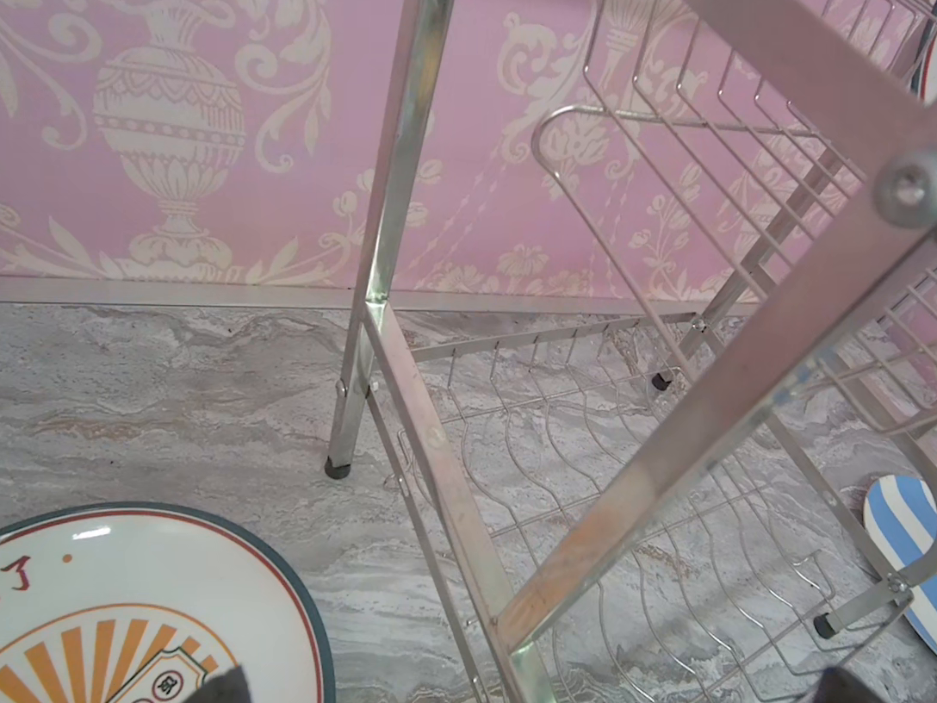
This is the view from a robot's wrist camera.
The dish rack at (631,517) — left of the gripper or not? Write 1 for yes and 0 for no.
0
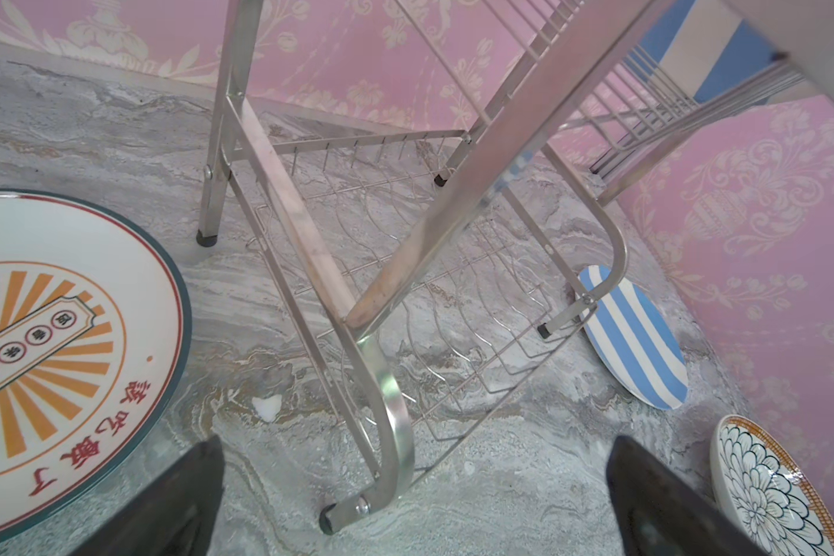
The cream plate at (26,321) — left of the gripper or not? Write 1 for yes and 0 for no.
1
